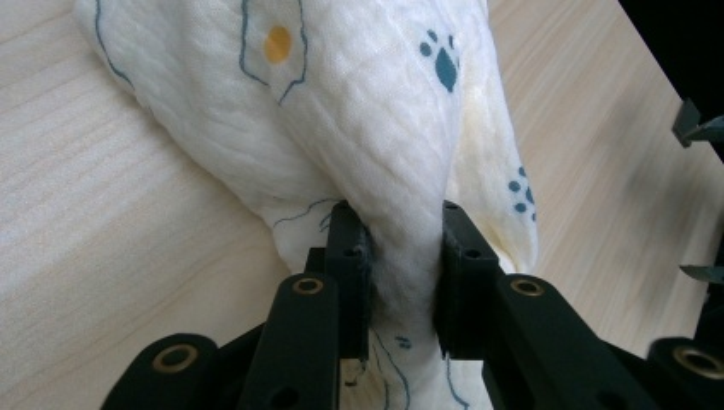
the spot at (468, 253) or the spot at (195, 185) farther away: The spot at (195, 185).
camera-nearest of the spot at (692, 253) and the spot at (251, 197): The spot at (251, 197).
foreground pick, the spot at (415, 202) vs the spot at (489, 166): The spot at (415, 202).
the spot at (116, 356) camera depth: 11.5cm.
